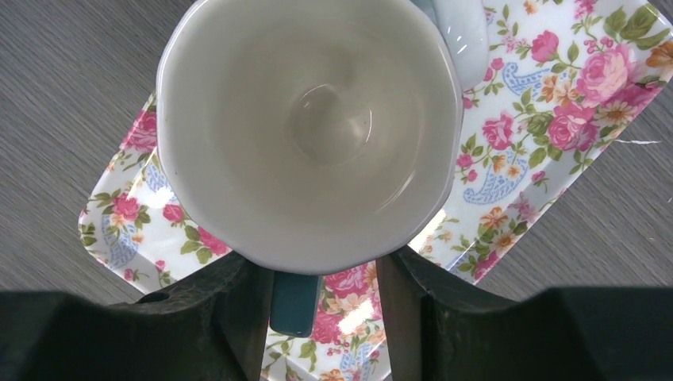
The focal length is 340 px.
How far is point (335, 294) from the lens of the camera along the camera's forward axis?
0.738 ft

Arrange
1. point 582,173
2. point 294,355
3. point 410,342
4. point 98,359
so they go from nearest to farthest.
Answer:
point 98,359
point 410,342
point 582,173
point 294,355

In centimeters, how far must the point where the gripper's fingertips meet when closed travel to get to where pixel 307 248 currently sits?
5.4

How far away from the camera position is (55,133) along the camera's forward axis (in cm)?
21.7

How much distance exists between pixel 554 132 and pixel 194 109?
0.197 m

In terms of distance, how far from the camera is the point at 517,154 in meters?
0.200

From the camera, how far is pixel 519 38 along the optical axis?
18.7 cm

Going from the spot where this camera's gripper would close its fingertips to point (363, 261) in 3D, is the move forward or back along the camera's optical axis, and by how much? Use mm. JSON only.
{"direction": "back", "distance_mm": 53}

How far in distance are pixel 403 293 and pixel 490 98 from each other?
0.150 meters

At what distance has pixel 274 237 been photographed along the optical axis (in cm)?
9.7

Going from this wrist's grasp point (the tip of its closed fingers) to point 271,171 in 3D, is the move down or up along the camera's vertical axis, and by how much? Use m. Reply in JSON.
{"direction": "up", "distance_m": 0.025}

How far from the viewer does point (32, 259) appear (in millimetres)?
237

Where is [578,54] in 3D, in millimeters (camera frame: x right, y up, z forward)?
(135, 77, 187)

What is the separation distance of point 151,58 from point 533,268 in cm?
26.9

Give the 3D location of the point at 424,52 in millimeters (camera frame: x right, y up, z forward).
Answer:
(22, 34, 83)

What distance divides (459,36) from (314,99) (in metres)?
0.060

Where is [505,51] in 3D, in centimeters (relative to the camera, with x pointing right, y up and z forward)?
(9.6, 8.0, 18.9)

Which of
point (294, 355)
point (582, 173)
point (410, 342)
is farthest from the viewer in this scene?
point (294, 355)

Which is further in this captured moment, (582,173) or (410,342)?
(582,173)

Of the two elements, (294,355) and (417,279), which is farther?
(294,355)

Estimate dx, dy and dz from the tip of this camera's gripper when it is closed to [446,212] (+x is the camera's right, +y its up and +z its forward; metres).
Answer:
(0.073, 0.007, 0.060)

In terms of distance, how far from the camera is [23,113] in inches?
8.50

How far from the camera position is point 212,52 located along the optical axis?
8.7 cm

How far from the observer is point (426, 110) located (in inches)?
3.47

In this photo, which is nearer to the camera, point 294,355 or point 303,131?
point 303,131

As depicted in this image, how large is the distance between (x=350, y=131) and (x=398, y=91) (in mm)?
18

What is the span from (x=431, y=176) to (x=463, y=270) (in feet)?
0.466
